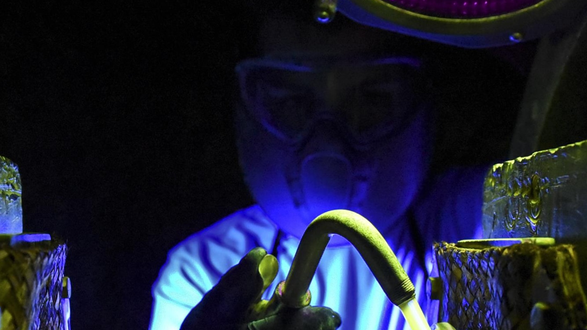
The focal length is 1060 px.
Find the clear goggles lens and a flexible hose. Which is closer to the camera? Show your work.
Clear goggles lens: at (331, 95), depth ≈ 97.5 cm
Flexible hose: at (290, 298), depth ≈ 77.5 cm
Comparison: 77.5 < 97.5
Closer to the camera: flexible hose
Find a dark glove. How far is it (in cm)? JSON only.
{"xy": [233, 327], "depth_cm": 78.9}
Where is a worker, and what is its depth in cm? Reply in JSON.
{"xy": [225, 267], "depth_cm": 104.4}
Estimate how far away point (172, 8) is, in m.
1.008
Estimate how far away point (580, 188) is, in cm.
67.9
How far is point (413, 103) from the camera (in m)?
1.000
